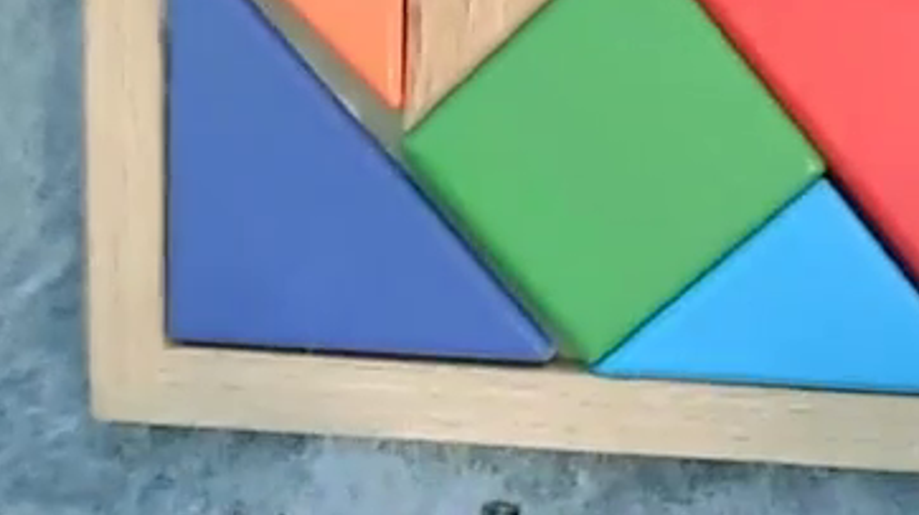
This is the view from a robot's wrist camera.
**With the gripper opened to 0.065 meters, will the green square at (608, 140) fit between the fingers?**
yes

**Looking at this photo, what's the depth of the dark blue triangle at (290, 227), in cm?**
approx. 13.7 centimeters

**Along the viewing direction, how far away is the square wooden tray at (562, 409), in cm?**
approx. 14.1 centimeters

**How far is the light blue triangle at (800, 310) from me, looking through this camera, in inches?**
approx. 5.3 inches

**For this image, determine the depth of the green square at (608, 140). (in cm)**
approx. 13.1 centimeters

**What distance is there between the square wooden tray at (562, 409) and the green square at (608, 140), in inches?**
approx. 1.3 inches

